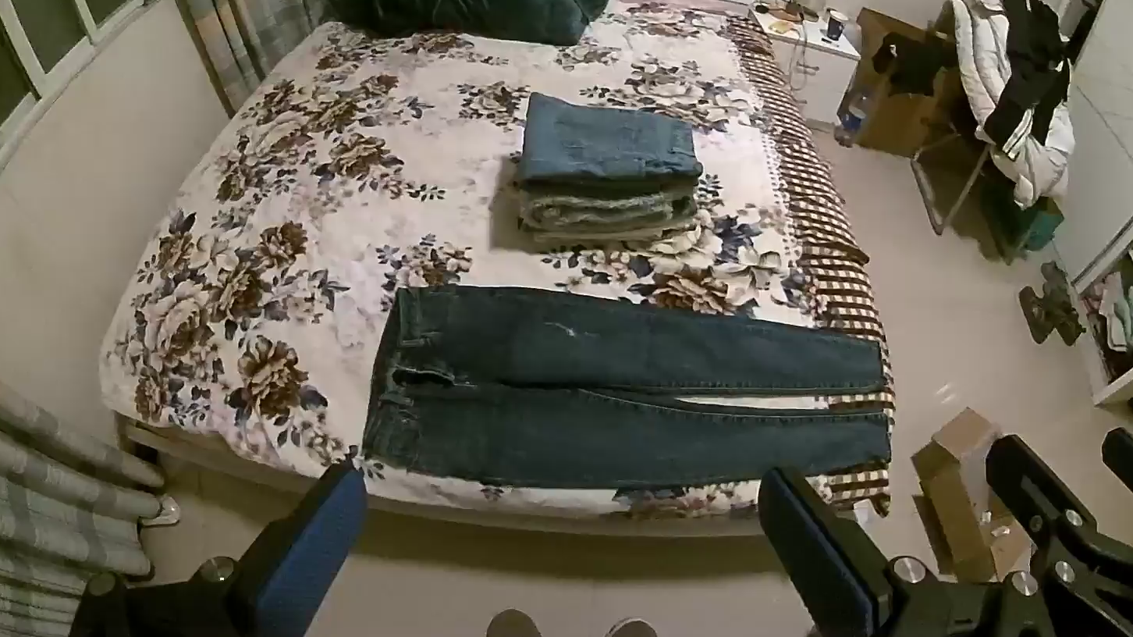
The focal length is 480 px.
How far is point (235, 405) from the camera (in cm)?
70.3
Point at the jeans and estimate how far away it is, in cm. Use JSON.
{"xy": [523, 387], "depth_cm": 72.6}
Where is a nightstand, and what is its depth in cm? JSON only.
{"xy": [818, 66], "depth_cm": 157.8}
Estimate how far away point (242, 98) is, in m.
1.264
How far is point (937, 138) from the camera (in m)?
1.665
